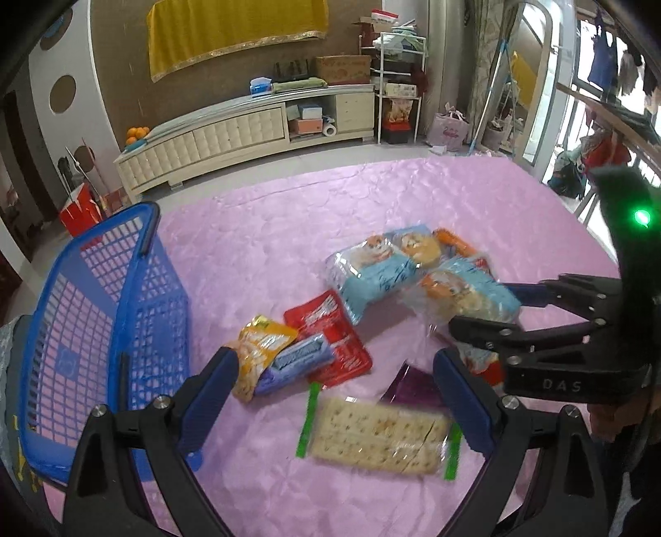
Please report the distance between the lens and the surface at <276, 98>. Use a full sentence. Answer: The surface at <276, 98> lies at roughly 1162 millimeters from the camera.
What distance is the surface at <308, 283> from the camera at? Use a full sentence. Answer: The depth at the surface at <308, 283> is 282 millimeters.
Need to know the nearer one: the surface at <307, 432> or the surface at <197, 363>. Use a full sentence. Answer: In this photo, of the surface at <307, 432> and the surface at <197, 363>, the one closer to the camera is the surface at <307, 432>.
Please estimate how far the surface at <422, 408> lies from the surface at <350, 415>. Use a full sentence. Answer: From the surface at <422, 408> to the surface at <350, 415> it is 59 millimeters.
